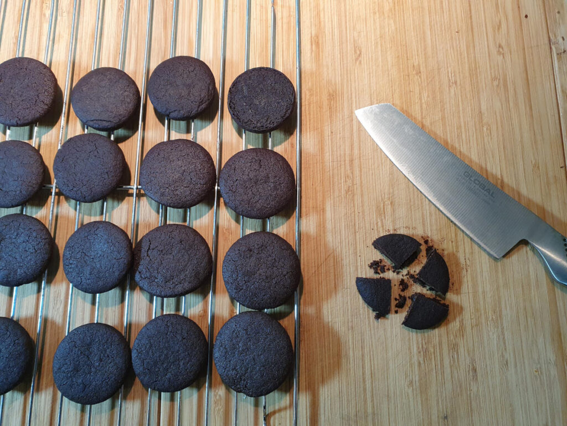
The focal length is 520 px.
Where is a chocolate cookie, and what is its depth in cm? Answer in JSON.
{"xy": [253, 354], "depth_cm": 35.3}
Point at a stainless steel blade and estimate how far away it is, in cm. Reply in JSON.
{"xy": [449, 182], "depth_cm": 37.9}
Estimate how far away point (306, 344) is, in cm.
37.4
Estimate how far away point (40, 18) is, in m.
0.413
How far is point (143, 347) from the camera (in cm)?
35.7
